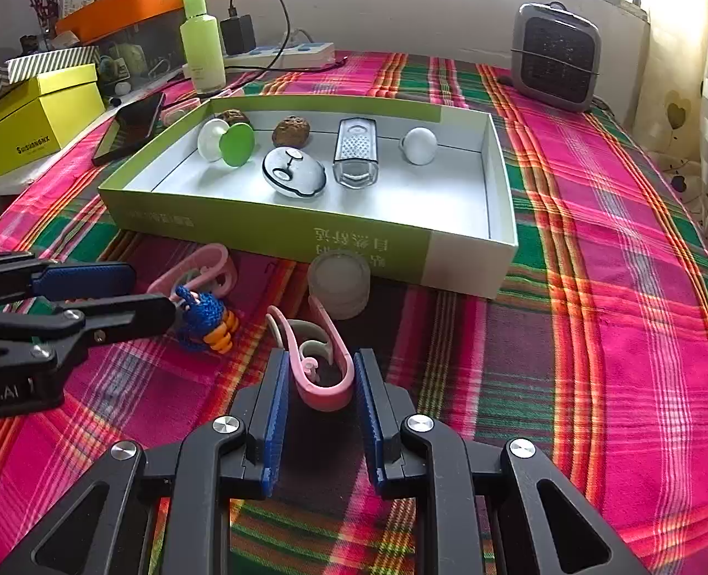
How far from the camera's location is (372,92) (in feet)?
1.03

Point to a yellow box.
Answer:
(36, 130)

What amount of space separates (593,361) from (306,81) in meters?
0.41

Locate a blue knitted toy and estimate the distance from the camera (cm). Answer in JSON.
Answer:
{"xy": [202, 318], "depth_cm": 12.9}

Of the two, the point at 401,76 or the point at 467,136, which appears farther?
the point at 401,76

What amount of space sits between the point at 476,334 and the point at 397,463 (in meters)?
0.09

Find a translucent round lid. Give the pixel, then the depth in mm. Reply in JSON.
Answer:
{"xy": [339, 279], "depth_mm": 142}

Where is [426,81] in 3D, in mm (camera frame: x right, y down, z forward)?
(97, -253, 361)

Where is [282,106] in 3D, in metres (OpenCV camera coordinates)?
(-0.056, -0.149, 0.246)

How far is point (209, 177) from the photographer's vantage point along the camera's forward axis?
0.22 meters

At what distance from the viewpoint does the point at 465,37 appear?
0.47m

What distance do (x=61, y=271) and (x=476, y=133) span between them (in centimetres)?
28.1

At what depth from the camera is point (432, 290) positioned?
0.521 feet

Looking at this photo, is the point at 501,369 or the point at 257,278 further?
the point at 257,278

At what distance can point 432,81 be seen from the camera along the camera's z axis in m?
0.36

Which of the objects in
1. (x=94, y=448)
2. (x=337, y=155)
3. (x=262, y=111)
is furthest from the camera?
(x=262, y=111)

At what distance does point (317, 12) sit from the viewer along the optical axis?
0.48 meters

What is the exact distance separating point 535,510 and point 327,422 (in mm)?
85

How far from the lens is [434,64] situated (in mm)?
426

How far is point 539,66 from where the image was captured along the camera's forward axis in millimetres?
306
